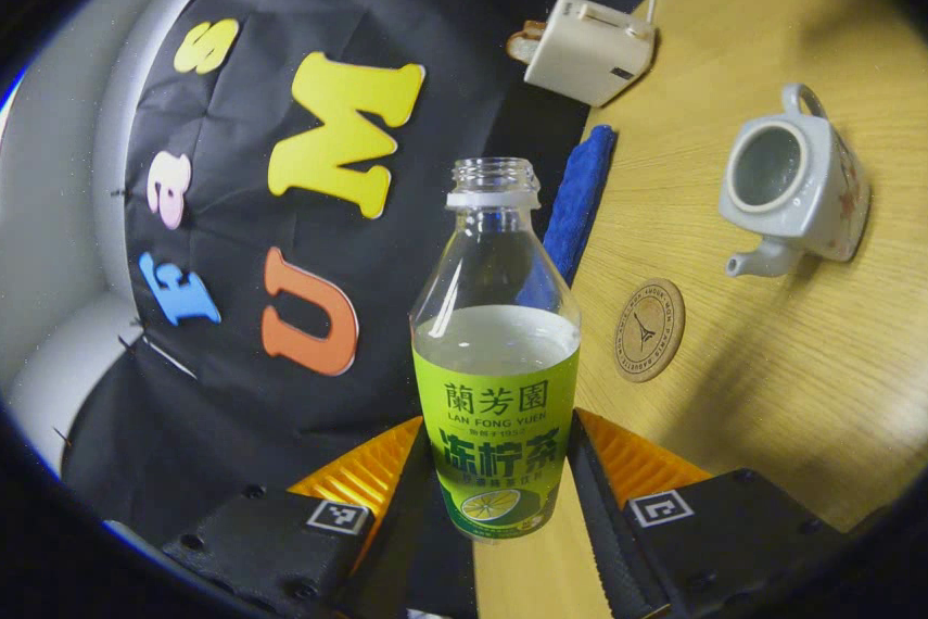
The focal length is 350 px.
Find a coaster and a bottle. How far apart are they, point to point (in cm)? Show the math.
Coaster: at (649, 331), depth ≈ 25.2 cm
Bottle: at (495, 315), depth ≈ 10.2 cm
Difference in the image plane ≈ 12.9 cm
Depth difference = 25.2 - 10.2 = 15.0 cm
Total distance = √(difference in the image plane² + depth difference²) = √(12.9² + 15.0²) = 19.8 cm
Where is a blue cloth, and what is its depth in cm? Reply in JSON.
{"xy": [586, 168], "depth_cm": 46.4}
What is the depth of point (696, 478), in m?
0.072
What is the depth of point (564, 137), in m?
0.613
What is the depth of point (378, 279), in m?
0.670
